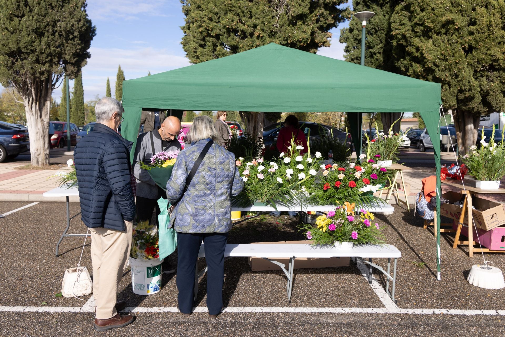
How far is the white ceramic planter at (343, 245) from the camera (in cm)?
389.6
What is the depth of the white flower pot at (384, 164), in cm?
713.3
